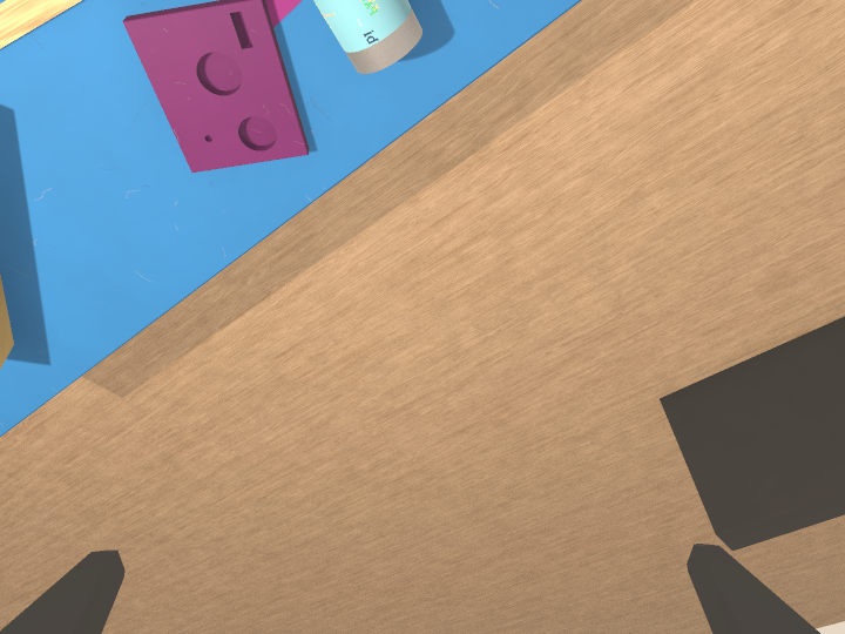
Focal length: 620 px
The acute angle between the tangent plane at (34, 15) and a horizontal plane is 0 degrees.
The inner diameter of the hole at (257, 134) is 2.6 cm.
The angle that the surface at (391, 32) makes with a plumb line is 65 degrees.
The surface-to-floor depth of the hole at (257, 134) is 0.8 cm.
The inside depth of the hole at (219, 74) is 0.7 cm.
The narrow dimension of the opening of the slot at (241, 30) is 0.7 cm.
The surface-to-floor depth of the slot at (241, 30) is 0.8 cm.
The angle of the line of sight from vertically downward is 45 degrees.
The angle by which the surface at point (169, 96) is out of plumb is 90 degrees.
